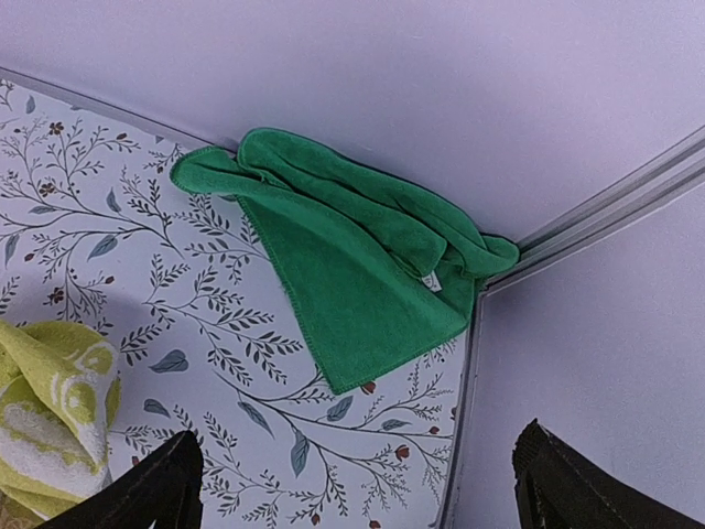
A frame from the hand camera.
Quick check: is the end effector to the right of the white care label?
(A) No (B) Yes
Answer: A
Relative to the white care label @ (432, 281), where is the green towel @ (356, 237) along the camera's left/right, up/down and forward/back axes?
(A) left: 77 mm, down: 42 mm and back: 26 mm (B) left: 77 mm, up: 42 mm and back: 26 mm (C) right: 77 mm, down: 42 mm and back: 26 mm (D) right: 77 mm, up: 42 mm and back: 26 mm
Answer: B
